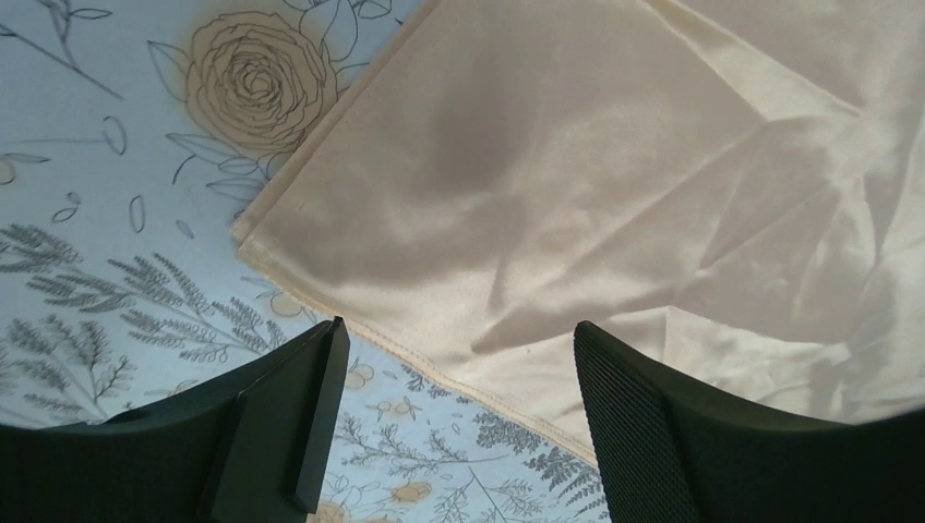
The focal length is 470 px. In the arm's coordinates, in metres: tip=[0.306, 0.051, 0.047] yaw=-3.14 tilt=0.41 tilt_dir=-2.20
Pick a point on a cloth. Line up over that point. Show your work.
Cloth: pixel (627, 163)
Going straight down, the gripper lands at: (434, 266)
Gap right in the picture ≈ 0.074 m
Gap up in the picture ≈ 0.035 m
Picture right, in the arm's axes = (cos(yaw), sin(yaw)) = (cos(-3.14), sin(-3.14)) = (-1.000, -0.002)
Picture up, in the arm's axes = (-sin(yaw), cos(yaw)) = (0.002, -1.000)
Move = gap right · picture right + gap up · picture up = 0.074 · (-1.000, -0.002) + 0.035 · (0.002, -1.000) = (-0.074, -0.035) m
New position = tip + move = (0.306, 0.051) + (-0.074, -0.035) = (0.232, 0.016) m
Length of the move = √((-0.074)² + (-0.035)²) = 0.082 m
Already lined up (within 0.02 m)? 0.082 ≥ 0.02, so no
